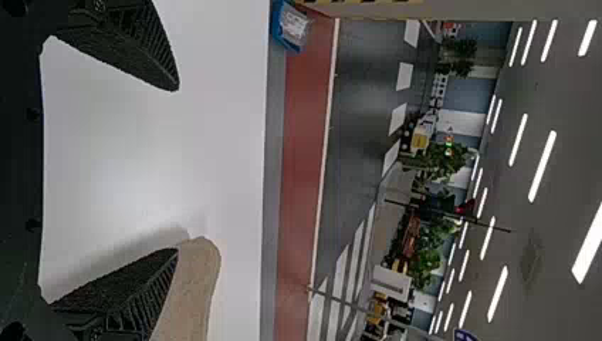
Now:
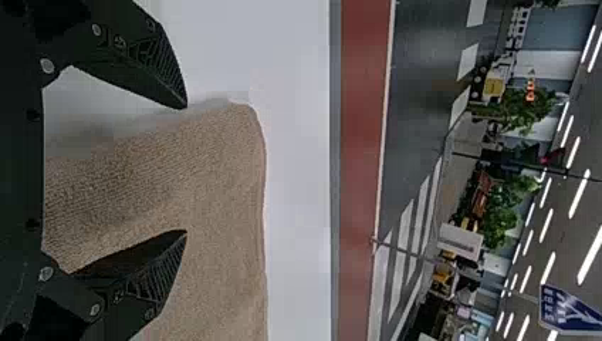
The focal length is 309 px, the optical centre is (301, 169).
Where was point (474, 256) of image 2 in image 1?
[404, 297]
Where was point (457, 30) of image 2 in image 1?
[388, 93]
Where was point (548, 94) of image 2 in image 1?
[462, 149]
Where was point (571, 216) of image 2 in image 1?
[482, 259]
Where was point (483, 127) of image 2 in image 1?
[412, 174]
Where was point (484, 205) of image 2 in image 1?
[413, 246]
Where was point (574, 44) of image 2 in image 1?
[481, 108]
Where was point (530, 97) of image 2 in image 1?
[448, 152]
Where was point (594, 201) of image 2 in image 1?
[498, 245]
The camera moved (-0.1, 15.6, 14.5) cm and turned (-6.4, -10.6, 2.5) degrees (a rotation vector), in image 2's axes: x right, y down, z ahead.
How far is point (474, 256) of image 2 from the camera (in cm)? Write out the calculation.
Match in image 1: (404, 297)
Lens distortion: small
With the camera's turn undone = (404, 297) rotated by (6.4, 10.6, -2.5) degrees = (472, 261)
Shift in y = 261 − 256 = 5 px, too small to triangulate
Estimated depth ≈ 649.9 cm
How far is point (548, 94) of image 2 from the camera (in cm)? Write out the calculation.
Match in image 1: (462, 149)
Lens distortion: small
With the camera's turn undone = (462, 149) rotated by (6.4, 10.6, -2.5) degrees = (545, 100)
Shift in y = 100 − 94 = 6 px, too small to triangulate
Estimated depth ≈ 792.7 cm
